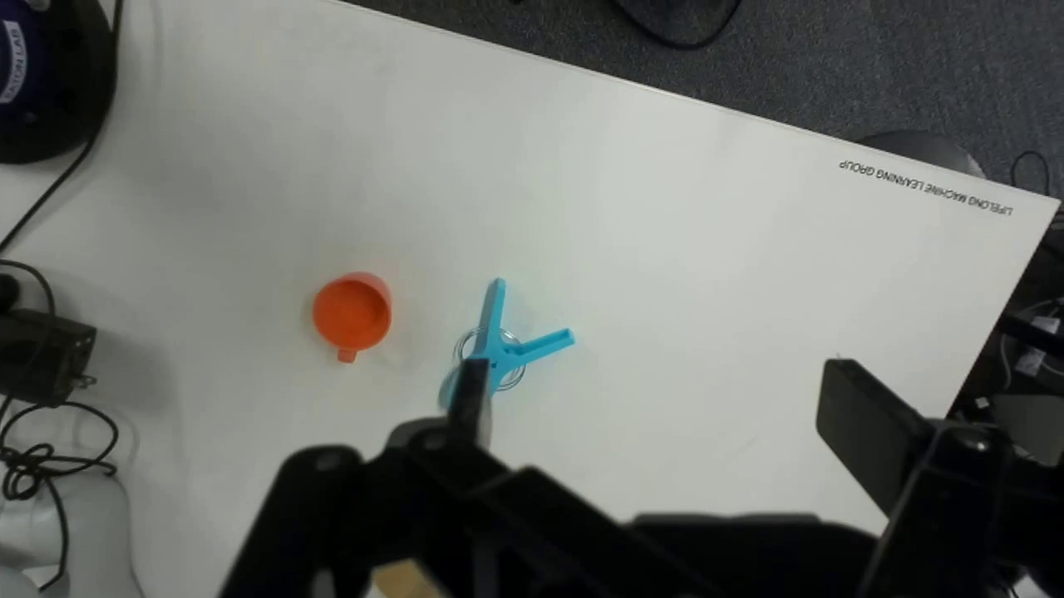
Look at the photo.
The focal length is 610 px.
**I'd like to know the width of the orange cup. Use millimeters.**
Measured across, the orange cup comes to 61 mm.

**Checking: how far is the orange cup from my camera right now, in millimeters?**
Looking through the camera, the orange cup is about 460 mm away.

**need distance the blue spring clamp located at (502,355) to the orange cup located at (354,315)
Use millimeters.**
Taking depth into account, the blue spring clamp and the orange cup are 120 mm apart.

